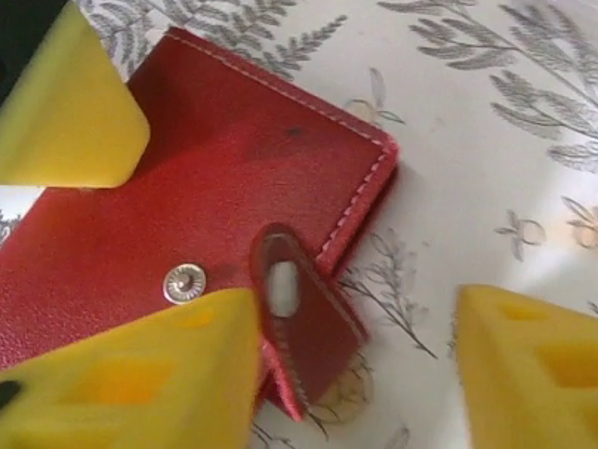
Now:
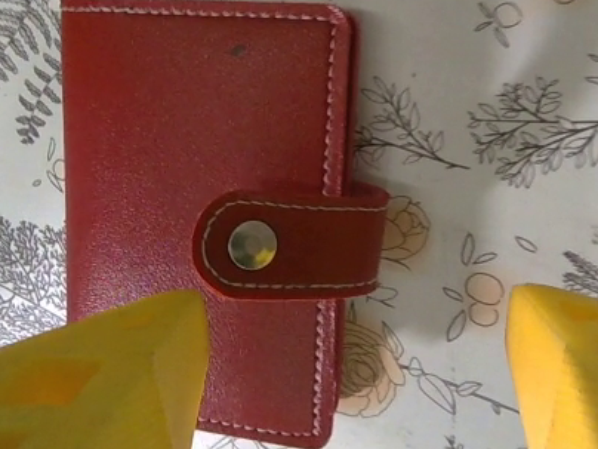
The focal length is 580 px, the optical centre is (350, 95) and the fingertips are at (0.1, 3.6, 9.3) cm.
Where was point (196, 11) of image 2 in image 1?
[277, 88]
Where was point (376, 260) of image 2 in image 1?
[327, 384]
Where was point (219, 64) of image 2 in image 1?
[273, 135]
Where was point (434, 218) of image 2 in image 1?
[378, 393]
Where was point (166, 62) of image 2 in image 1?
[231, 113]
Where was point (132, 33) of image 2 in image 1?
[214, 78]
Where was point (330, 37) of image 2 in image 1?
[375, 161]
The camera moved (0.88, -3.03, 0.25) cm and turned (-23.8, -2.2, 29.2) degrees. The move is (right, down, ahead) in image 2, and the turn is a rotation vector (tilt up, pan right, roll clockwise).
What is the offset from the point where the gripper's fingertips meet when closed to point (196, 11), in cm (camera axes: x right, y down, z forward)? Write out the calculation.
Same point in image 1: (277, 88)
Lens distortion: small
Corrected for the turn = (277, 88) rotated by (23.8, 2.2, -29.2) degrees = (236, -121)
Disparity in y = -121 - 11 = -132 px
Pixels from centre = -121 - 95 = -216 px
Depth = (focal length * move down - pixels from centre * move ahead) / disparity = (580 * (-3.03) - (-216) * 0.25) / (-132) = (-1757.4 - (-54)) / (-132) = -1703.4 / (-132) = 12.9 cm
Right of the camera = (x - centre x) * depth / focal length = (196 - 350) * 12.9 / 580 = -3.4 cm
Down from the camera = (y - centre y) * depth / focal length = (11 - 95) * 12.9 / 580 = -1.9 cm
From the fingertips = (right, down, depth) - fingertips = (-3.4, -1.9, 12.9) - (0.1, 3.6, 9.3) = (-3.5, -5.5, 3.6) cm
Between the fingers? no
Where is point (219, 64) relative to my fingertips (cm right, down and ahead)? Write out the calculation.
Same point in image 1: (273, 135)
Lens distortion: small
Corrected for the turn = (273, 135) rotated by (23.8, 2.2, -29.2) degrees = (260, -73)
Disparity in y = -73 - 64 = -137 px
Pixels from centre = -73 - 95 = -168 px
Depth = (focal length * move down - pixels from centre * move ahead) / disparity = (580 * (-3.03) - (-168) * 0.25) / (-137) = (-1757.4 - (-42)) / (-137) = -1715.4 / (-137) = 12.5 cm
Right of the camera = (x - centre x) * depth / focal length = (219 - 350) * 12.5 / 580 = -2.8 cm
Down from the camera = (y - centre y) * depth / focal length = (64 - 95) * 12.5 / 580 = -0.7 cm
From the fingertips = (right, down, depth) - fingertips = (-2.8, -0.7, 12.5) - (0.1, 3.6, 9.3) = (-2.9, -4.3, 3.2) cm
Between the fingers? no
